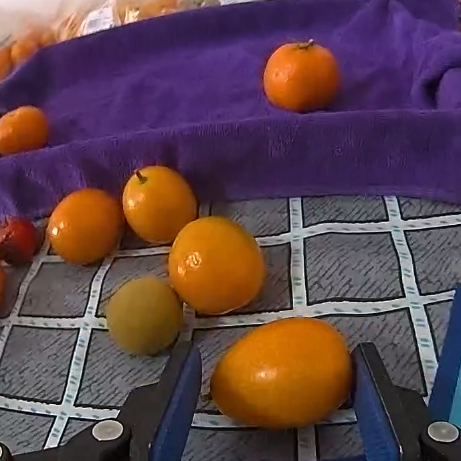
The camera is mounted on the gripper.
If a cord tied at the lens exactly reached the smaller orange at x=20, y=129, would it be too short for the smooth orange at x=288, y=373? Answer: no
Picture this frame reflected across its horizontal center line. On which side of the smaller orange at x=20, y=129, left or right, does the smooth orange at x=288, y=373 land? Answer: right
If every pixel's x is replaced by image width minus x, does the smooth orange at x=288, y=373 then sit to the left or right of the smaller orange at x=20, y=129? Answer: left
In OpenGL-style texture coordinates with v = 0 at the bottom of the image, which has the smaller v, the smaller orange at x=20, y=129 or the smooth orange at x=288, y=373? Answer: the smooth orange
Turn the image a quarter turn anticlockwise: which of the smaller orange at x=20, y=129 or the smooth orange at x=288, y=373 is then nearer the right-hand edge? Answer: the smooth orange
